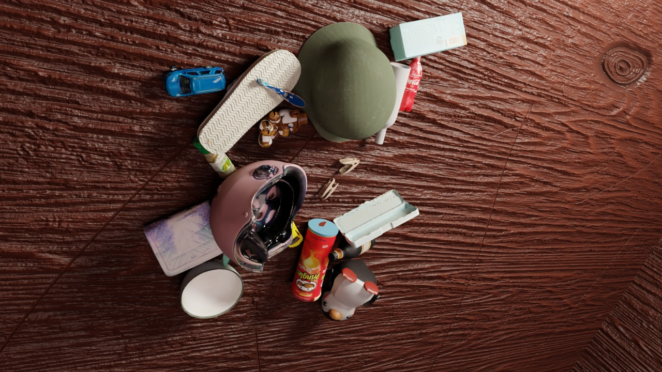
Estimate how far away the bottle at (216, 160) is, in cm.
101.6
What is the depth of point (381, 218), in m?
1.232
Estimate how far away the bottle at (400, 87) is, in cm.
114.4
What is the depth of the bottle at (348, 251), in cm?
126.8
